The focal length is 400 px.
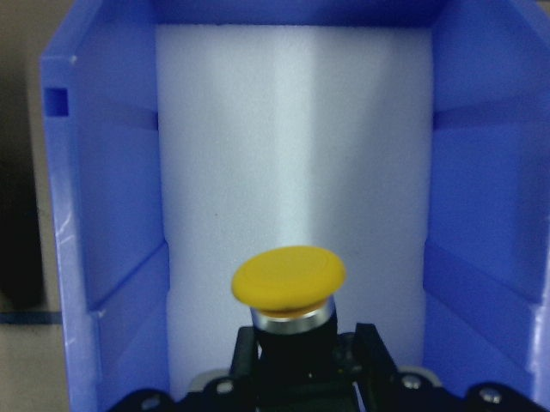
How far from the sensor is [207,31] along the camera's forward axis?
24.7 cm

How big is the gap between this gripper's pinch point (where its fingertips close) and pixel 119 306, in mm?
88

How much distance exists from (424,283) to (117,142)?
20.9 centimetres

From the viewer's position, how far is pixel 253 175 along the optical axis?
0.260 metres

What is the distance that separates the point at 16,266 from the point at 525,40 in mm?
343

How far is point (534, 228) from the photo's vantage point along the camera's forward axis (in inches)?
6.57

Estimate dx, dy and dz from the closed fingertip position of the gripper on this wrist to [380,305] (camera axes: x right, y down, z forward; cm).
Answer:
(5.9, 1.0, 11.3)

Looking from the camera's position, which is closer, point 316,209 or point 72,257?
point 72,257

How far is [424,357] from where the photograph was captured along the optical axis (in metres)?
0.277

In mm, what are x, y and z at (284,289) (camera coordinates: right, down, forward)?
(2, 29, 139)

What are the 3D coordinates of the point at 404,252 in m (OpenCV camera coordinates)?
(0.086, 0.032, 0.269)

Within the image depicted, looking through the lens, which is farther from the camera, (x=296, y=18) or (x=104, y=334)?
(x=296, y=18)

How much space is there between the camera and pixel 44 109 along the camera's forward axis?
0.473ft

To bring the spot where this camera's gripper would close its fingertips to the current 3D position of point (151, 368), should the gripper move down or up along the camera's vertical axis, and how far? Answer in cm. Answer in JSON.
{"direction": "down", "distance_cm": 3.8}

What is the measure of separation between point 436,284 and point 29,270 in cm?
28.7

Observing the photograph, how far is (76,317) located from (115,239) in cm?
4.1

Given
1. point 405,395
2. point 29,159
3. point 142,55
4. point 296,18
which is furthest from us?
point 29,159

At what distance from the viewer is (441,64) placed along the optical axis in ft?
0.799

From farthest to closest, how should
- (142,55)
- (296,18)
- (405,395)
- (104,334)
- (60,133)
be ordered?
(296,18)
(142,55)
(104,334)
(60,133)
(405,395)

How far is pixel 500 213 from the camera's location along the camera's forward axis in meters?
0.190

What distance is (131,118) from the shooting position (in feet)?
0.668

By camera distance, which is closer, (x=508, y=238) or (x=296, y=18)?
(x=508, y=238)

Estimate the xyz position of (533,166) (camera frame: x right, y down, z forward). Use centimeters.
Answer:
(10.8, -1.6, 16.7)

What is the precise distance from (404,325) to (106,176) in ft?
0.701

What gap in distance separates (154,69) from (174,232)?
102mm

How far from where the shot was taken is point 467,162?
21.8cm

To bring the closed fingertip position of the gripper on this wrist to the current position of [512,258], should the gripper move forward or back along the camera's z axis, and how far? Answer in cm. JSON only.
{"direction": "forward", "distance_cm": 2.1}
